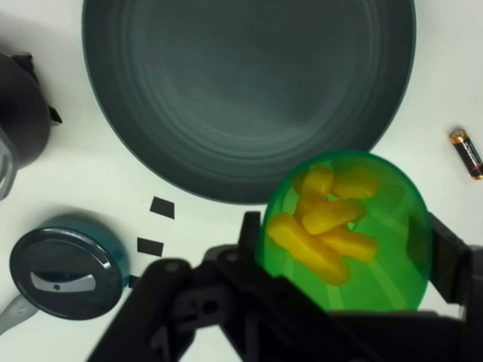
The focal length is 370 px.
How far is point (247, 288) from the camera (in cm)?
9.7
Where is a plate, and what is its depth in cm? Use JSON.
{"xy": [253, 71], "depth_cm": 30.8}
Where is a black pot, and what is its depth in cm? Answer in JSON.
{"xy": [16, 111], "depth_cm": 28.1}
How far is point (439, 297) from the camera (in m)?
0.40
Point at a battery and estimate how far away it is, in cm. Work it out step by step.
Location: (469, 153)
Opposite edges: (453, 128), (482, 178)
Size in pixels = sqrt((482 - 453)**2 + (178 - 128)**2) = 58 px
True size ~ 5.3 cm
Distance = focal length * true size / size in pixels = 370 * 5.3 / 58 = 33.8 cm
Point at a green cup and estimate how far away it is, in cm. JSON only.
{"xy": [389, 231], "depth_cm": 16.0}
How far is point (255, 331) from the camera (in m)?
0.10
